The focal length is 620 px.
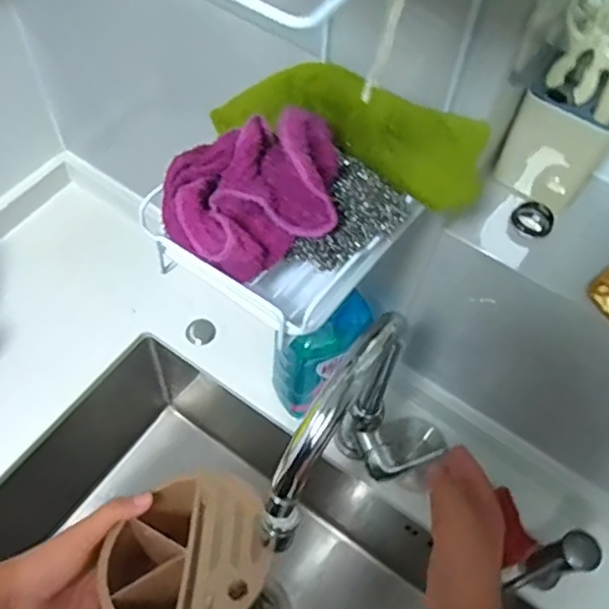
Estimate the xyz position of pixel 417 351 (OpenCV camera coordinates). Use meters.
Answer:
(0.133, 0.056, 0.735)

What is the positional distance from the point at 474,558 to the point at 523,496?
263mm

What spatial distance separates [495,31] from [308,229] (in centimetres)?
17.0

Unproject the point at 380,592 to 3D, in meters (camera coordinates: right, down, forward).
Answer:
(0.134, 0.512, 1.110)

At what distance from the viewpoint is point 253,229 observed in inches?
16.15

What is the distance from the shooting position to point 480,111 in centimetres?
43.7

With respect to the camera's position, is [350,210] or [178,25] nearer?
[350,210]

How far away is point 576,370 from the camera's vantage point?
0.91m

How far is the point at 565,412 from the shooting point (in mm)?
905

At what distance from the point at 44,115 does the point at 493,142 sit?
0.59 metres

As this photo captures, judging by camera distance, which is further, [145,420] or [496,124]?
[145,420]

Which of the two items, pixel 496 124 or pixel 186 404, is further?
pixel 186 404

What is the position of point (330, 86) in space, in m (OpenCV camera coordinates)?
(0.019, -0.160, 0.458)

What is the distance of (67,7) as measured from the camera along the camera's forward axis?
0.75 meters

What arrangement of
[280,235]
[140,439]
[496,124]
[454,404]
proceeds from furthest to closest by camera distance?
[140,439] > [454,404] > [496,124] > [280,235]

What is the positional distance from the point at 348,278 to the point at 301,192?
73 mm

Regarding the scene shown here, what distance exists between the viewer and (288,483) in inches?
16.63

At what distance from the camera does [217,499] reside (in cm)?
50.8

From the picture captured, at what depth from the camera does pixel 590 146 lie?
0.51 meters

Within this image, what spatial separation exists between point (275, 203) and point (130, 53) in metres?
0.55

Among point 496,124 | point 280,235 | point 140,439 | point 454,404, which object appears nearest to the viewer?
point 280,235

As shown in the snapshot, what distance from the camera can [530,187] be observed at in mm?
566

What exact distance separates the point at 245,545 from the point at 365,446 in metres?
0.23
